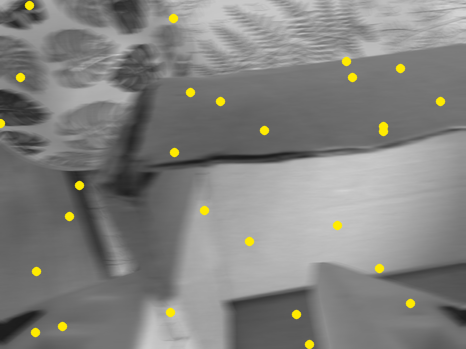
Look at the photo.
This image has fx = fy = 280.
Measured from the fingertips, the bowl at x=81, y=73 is 19 centimeters away.
